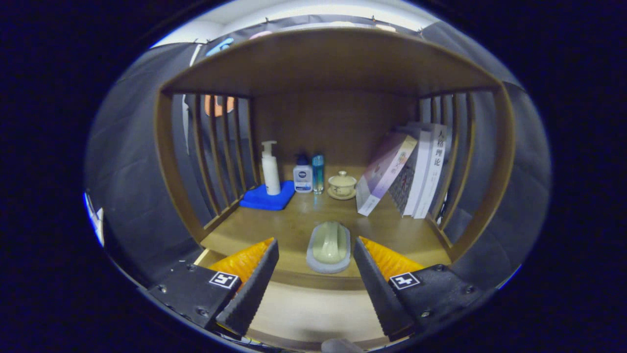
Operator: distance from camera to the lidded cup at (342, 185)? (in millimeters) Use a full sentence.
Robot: In camera coordinates, the lidded cup at (342, 185) has a depth of 429 mm.
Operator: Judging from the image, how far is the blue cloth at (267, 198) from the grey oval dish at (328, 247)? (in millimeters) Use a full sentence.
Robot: The distance separating the blue cloth at (267, 198) and the grey oval dish at (328, 247) is roughly 264 mm.
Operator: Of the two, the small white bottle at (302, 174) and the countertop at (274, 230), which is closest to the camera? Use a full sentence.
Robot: Looking at the small white bottle at (302, 174) and the countertop at (274, 230), the camera sits closer to the countertop.
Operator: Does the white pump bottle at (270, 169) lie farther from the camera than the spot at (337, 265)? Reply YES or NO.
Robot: YES
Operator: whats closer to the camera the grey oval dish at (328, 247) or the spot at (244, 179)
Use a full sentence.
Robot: In this photo, of the grey oval dish at (328, 247) and the spot at (244, 179), the one closer to the camera is the grey oval dish at (328, 247).
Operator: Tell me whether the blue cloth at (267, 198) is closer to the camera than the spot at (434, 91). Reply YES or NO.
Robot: NO
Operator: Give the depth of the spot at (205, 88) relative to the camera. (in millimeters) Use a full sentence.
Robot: The camera is separated from the spot at (205, 88) by 222 mm.
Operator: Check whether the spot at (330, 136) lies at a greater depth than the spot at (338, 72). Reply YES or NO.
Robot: YES
